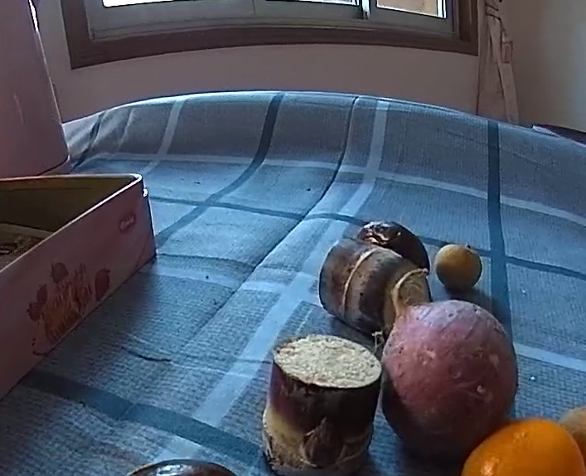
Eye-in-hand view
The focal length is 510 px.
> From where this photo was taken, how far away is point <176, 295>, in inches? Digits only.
9.9
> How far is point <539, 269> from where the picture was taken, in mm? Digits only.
299
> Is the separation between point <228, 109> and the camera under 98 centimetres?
Yes.
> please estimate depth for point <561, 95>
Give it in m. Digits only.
2.247
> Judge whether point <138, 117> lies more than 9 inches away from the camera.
Yes.
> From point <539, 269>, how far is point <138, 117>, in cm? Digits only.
42.0
